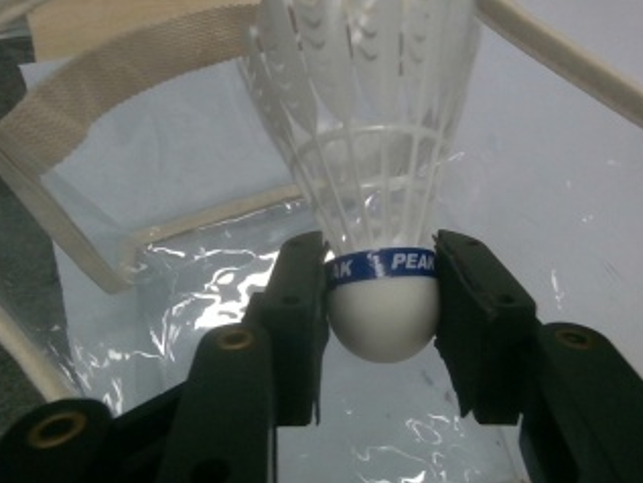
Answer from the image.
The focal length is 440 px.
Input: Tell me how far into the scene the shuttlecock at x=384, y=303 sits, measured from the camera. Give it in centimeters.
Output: 8.9 cm
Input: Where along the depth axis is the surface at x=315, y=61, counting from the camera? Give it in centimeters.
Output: 8.6 cm
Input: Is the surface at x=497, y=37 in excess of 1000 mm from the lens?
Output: no
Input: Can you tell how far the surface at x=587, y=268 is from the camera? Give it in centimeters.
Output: 33.9 cm
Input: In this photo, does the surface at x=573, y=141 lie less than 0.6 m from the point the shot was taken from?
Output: yes
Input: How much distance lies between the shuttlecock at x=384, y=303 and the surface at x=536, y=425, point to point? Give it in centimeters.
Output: 3.4 cm
